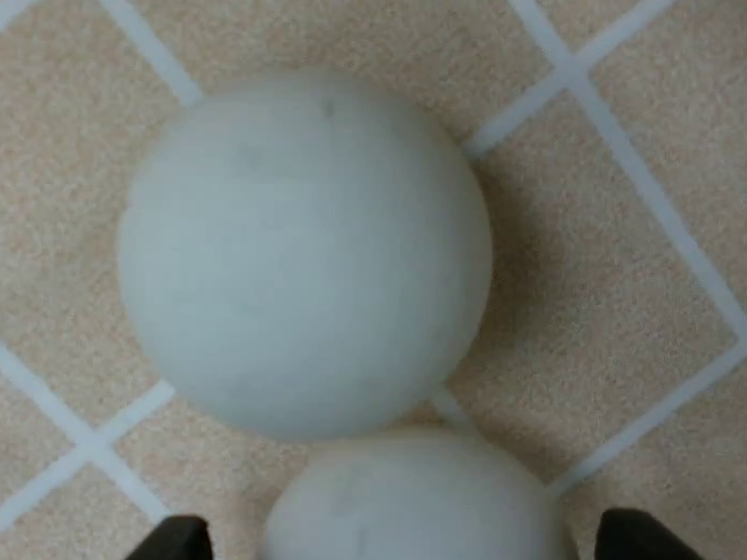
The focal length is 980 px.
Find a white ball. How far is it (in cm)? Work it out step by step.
Position in the image: (306, 236)
Endpoints: (119, 255), (491, 255)
Size in pixels = 491 - 119 = 372 px
Physical size ≈ 3.8 cm
Depth = focal length × physical size / size in pixels = 980 × 3.8 / 372 = 10.0 cm
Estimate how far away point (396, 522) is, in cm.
10.5
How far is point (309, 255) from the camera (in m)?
0.09
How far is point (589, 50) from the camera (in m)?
0.12
